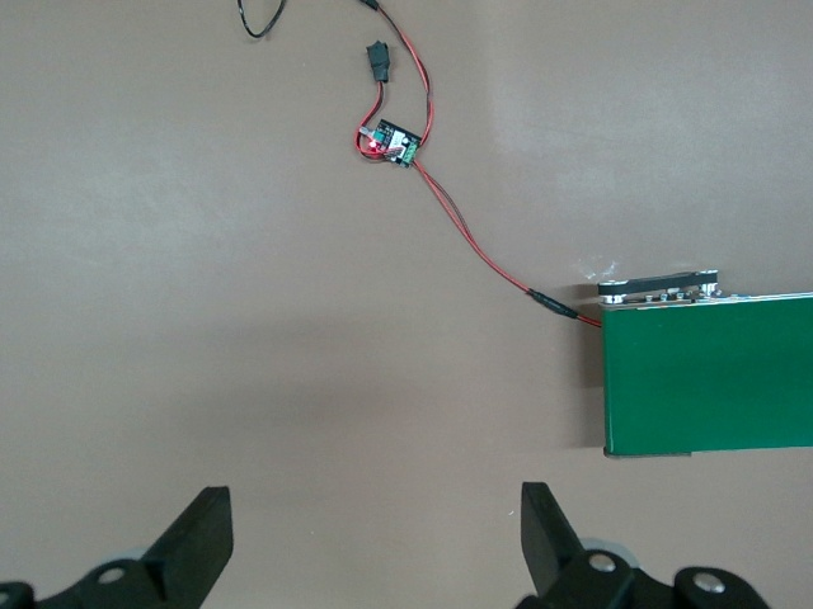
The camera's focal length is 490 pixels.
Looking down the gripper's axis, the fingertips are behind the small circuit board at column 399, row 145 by 37.5 cm.
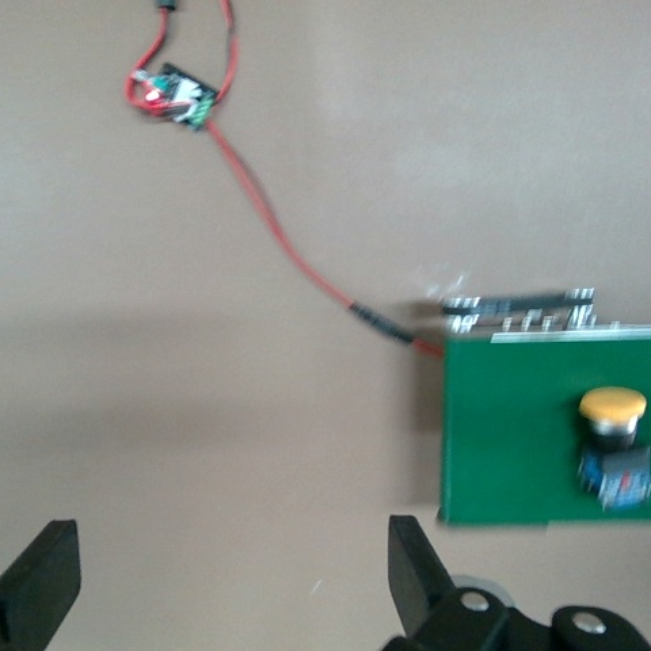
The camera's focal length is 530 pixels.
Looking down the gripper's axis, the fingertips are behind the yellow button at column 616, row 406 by 20.8 cm.
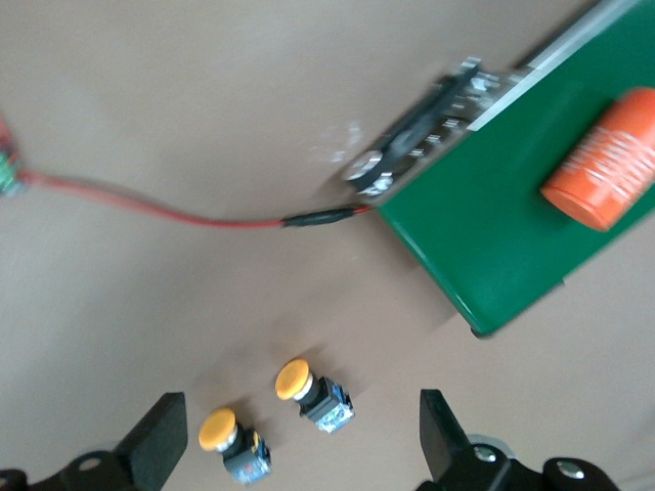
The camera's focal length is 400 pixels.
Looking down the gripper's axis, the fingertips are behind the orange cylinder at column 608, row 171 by 9.6 cm.
